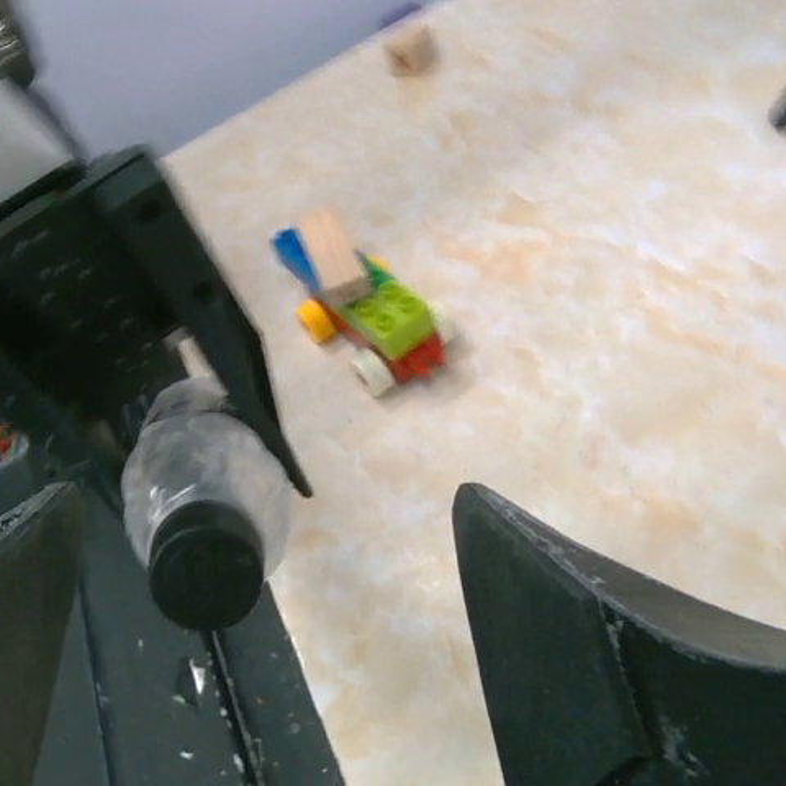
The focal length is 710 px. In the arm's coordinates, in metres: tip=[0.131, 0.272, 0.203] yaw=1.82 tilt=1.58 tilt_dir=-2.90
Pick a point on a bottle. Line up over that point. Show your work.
Bottle: pixel (203, 483)
Going straight down, the gripper lands at: (452, 742)
Offset right in the image ≈ -0.033 m
Offset up in the image ≈ 0.031 m
Image right, in the arm's axes = (cos(yaw), sin(yaw)) = (cos(1.82), sin(1.82)) = (-0.247, 0.969)
Image up, in the arm's axes = (-sin(yaw), cos(yaw)) = (-0.969, -0.247)
Move = offset right × image right + offset up × image up = -0.033 × (-0.247, 0.969) + 0.031 × (-0.969, -0.247) = (-0.022, -0.040) m
Goal = tip + move = (0.131, 0.272) + (-0.022, -0.040) = (0.109, 0.232) m
Length of the move = √((-0.022)² + (-0.040)²) = 0.046 m
Already lined up (within 0.02 m)? 0.046 ≥ 0.02, so no
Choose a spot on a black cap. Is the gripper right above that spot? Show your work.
Black cap: pixel (208, 547)
Going straight down, the gripper lands at: (452, 742)
Offset right in the image ≈ -0.025 m
Offset up in the image ≈ 0.004 m
Image right, in the arm's axes = (cos(yaw), sin(yaw)) = (cos(1.82), sin(1.82)) = (-0.247, 0.969)
Image up, in the arm's axes = (-sin(yaw), cos(yaw)) = (-0.969, -0.247)
Move = offset right × image right + offset up × image up = -0.025 × (-0.247, 0.969) + 0.004 × (-0.969, -0.247) = (0.002, -0.025) m
Goal = tip + move = (0.131, 0.272) + (0.002, -0.025) = (0.133, 0.247) m
Length of the move = √(0.002² + (-0.025)²) = 0.025 m
Lined up (within 0.02 m)? 0.025 ≥ 0.02, so no
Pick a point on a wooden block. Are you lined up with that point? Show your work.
Wooden block: pixel (329, 246)
Going straight down, the gripper lands at: (452, 742)
Offset right in the image ≈ -0.018 m
Offset up in the image ≈ 0.246 m
Image right, in the arm's axes = (cos(yaw), sin(yaw)) = (cos(1.82), sin(1.82)) = (-0.247, 0.969)
Image up, in the arm's axes = (-sin(yaw), cos(yaw)) = (-0.969, -0.247)
Move = offset right × image right + offset up × image up = -0.018 × (-0.247, 0.969) + 0.246 × (-0.969, -0.247) = (-0.234, -0.078) m
Goal = tip + move = (0.131, 0.272) + (-0.234, -0.078) = (-0.103, 0.194) m
Length of the move = √((-0.234)² + (-0.078)²) = 0.247 m
Lined up (within 0.02 m)? 0.247 ≥ 0.02, so no
